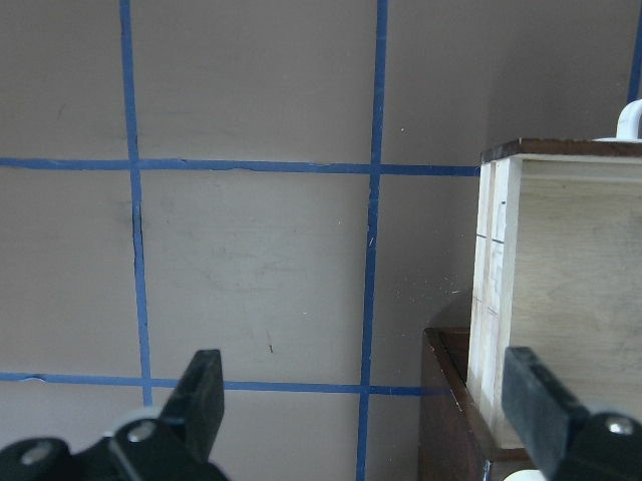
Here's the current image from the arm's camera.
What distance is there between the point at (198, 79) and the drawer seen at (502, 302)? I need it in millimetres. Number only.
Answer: 339
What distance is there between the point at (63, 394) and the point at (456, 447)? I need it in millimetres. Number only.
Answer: 425
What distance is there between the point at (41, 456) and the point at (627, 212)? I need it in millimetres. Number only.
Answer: 394
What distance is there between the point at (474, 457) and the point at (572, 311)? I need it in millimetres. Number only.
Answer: 137
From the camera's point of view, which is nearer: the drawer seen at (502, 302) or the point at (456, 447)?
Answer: drawer seen at (502, 302)
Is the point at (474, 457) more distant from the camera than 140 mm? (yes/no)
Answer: Yes
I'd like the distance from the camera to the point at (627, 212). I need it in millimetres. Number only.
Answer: 356
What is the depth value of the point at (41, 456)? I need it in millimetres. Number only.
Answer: 90
